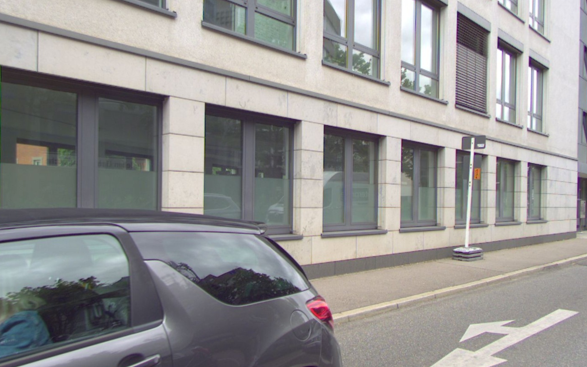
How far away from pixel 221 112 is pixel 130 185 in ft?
6.22

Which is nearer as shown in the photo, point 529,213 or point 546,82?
point 529,213

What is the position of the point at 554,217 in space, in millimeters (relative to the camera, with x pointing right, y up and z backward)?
(9737, -1244, -18005)

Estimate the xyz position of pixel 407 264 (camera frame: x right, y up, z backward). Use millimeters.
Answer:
(2500, -1732, -10269)

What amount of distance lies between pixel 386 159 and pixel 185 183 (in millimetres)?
5199

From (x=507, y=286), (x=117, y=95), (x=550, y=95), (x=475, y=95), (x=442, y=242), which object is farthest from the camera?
(x=550, y=95)

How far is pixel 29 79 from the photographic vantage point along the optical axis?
5044 mm

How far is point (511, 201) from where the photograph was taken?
16.0 meters

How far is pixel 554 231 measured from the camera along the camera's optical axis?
712 inches

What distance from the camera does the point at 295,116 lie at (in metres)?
7.97

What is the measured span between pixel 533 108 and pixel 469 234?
25.2ft

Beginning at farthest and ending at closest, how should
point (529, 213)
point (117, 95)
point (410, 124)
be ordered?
point (529, 213) > point (410, 124) > point (117, 95)

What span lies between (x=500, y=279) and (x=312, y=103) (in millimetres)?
5034

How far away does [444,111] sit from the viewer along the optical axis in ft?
39.1

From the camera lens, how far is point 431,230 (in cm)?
1136

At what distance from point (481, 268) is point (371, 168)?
3.13 m

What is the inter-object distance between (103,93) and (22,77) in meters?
0.96

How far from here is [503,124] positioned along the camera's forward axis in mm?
14680

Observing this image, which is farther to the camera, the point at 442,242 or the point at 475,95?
the point at 475,95

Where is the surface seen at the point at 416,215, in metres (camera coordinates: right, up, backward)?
(2.97, -0.76, -11.31)

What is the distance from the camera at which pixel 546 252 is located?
45.1 ft

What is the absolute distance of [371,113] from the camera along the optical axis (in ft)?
31.5

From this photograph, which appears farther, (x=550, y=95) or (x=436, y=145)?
(x=550, y=95)
